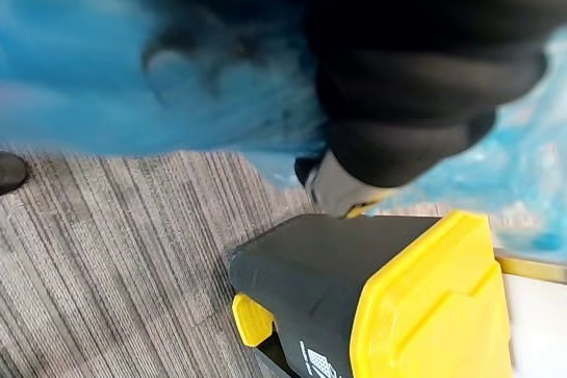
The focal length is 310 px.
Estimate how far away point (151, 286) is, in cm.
59.4
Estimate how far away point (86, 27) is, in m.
0.061
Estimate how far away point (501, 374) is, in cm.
49.3
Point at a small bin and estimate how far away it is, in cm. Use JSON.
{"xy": [379, 313], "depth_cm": 33.4}
